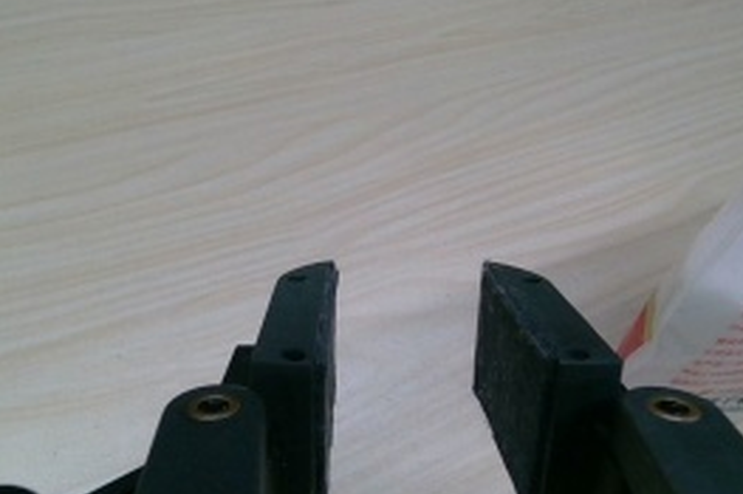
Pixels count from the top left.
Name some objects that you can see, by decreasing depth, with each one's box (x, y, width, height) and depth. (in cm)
1. round metallic object: [186, 392, 54, 29], 8.9 cm
2. round metallic object: [647, 395, 56, 28], 8.8 cm

